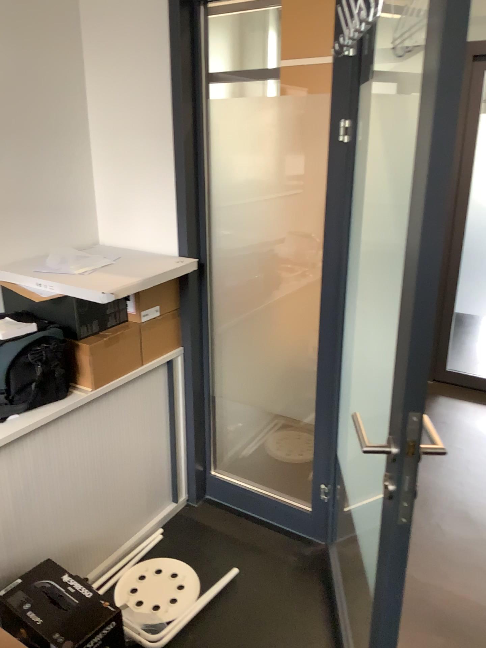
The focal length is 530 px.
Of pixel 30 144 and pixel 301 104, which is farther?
pixel 30 144

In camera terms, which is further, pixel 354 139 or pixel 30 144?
pixel 30 144

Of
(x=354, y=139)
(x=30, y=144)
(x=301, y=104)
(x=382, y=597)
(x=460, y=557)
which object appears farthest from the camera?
(x=460, y=557)

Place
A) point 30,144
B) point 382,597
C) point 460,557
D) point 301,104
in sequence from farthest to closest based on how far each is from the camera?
point 460,557, point 30,144, point 301,104, point 382,597

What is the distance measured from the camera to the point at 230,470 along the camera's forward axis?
106 inches

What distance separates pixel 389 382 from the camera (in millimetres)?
1029

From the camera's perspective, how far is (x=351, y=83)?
1.66 meters

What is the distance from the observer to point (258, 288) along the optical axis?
7.02ft

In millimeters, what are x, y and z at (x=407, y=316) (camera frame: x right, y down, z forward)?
(297, -1, 956)

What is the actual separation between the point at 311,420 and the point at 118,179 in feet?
4.19

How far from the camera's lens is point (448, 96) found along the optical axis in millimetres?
805

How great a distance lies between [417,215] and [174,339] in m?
1.46

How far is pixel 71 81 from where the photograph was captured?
209 centimetres

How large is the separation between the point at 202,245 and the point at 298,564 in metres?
1.33

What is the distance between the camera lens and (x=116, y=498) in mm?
2096

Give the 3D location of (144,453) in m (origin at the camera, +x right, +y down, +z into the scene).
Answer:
(-0.40, 0.56, 2.20)

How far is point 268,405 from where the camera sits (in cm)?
226

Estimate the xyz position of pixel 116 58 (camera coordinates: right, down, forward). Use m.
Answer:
(-0.49, -1.00, 2.06)

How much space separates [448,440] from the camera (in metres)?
2.99

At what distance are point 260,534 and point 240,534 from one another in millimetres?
86

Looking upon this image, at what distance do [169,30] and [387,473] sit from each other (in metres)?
1.64

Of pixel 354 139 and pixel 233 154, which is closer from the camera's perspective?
pixel 354 139

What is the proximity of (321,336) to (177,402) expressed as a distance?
2.35ft
